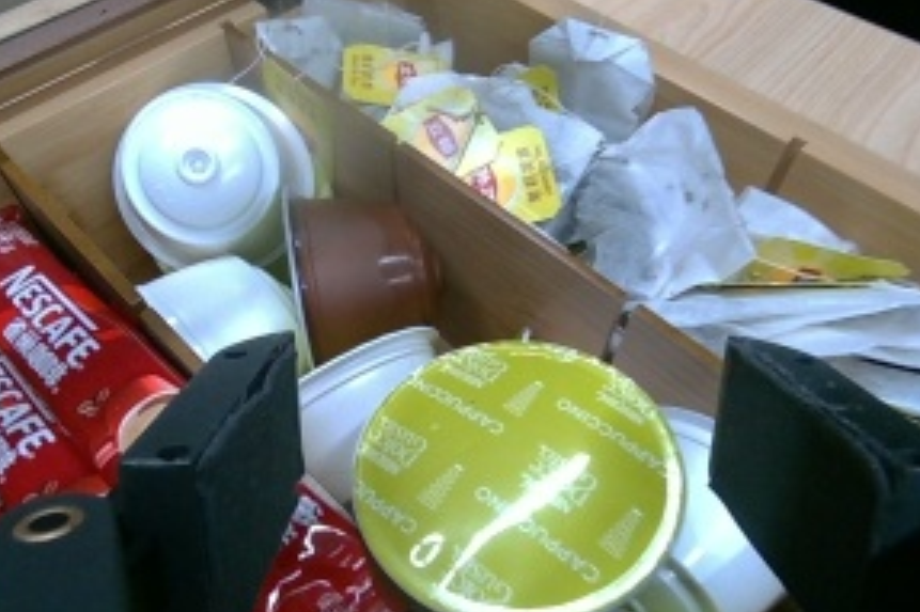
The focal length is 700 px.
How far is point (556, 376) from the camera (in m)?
0.12
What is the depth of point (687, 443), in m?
0.14
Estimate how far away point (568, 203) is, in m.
0.18
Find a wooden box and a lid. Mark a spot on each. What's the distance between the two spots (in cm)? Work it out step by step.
Wooden box: pixel (49, 110), depth ≈ 17.3 cm
Lid: pixel (520, 479), depth ≈ 10.9 cm
Difference across the image ≈ 13.6 cm
Depth difference = 17.3 - 10.9 = 6.4 cm
Total distance = √(difference across the image² + depth difference²) = √(13.6² + 6.4²) = 15.0 cm
